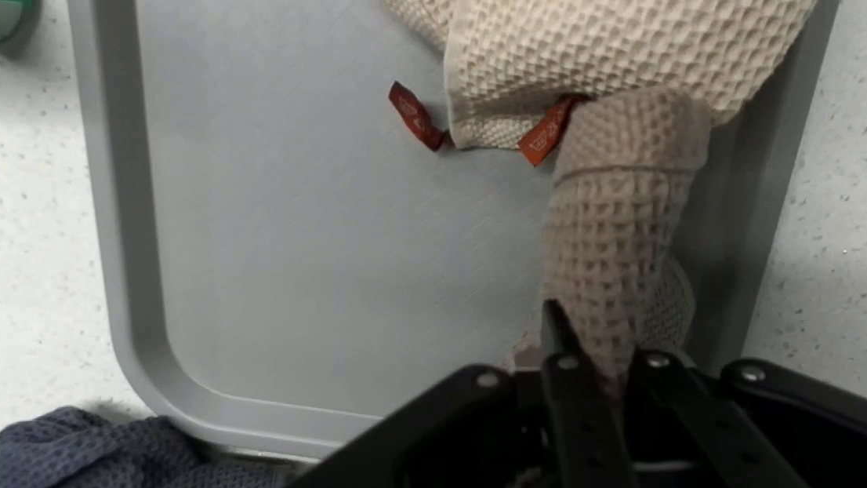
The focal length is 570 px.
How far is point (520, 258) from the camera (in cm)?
27.1
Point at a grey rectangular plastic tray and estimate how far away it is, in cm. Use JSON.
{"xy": [323, 271], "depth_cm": 28.4}
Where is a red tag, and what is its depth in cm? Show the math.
Location: (413, 112)
Endpoints: (391, 89), (441, 144)
Span in the image = sqrt((441 - 391)^2 + (144 - 89)^2) = 74 px
Real span ≈ 3.1 cm
Depth = focal length * real span / span in the image = 570 * 3.1 / 74 = 23.9 cm
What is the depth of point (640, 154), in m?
0.136
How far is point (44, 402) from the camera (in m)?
0.329
